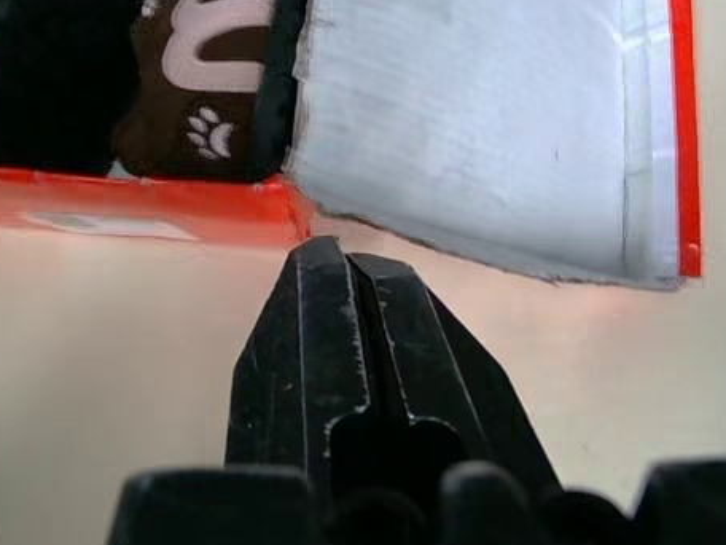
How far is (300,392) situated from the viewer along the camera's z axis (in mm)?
65

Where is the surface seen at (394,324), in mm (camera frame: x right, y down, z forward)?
(3, 6, 73)

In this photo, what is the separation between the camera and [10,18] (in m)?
0.18

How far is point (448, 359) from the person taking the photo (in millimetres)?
71

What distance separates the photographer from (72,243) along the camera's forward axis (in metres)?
0.23

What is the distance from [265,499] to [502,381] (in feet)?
0.10

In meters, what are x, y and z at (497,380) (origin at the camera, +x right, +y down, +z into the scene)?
(0.015, 0.012, 0.071)

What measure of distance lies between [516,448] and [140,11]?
214 millimetres

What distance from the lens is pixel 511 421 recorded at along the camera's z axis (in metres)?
0.07

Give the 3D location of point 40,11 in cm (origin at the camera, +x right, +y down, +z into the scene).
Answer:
(-10.5, -8.5, 19.1)

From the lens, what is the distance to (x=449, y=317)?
0.253 ft

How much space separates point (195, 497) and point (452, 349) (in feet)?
0.11

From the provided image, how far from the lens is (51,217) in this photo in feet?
0.67

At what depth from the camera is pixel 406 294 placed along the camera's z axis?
7.9 centimetres

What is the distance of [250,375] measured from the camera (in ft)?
0.23
